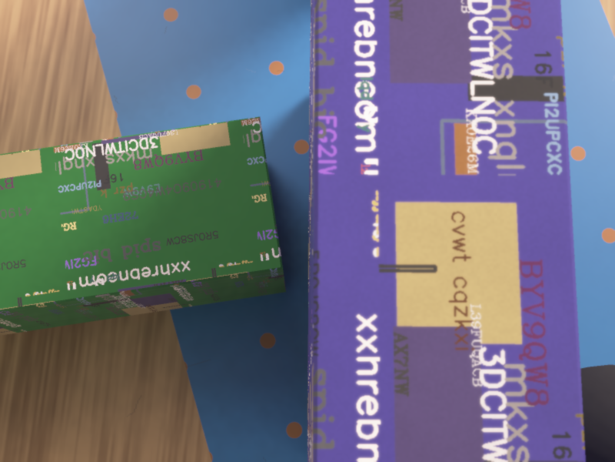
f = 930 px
- the spot at pixel column 598, row 256 depth value: 0.479 m
- depth separation the spot at pixel column 483, row 383 to the spot at pixel column 271, row 250: 0.229 m
- the spot at pixel column 598, row 256 to the spot at pixel column 483, row 383 dist: 0.325 m
- the spot at pixel column 168, row 429 to the spot at pixel column 216, row 199 straight line: 0.127 m
- the spot at pixel column 216, row 199 z-depth: 0.409 m
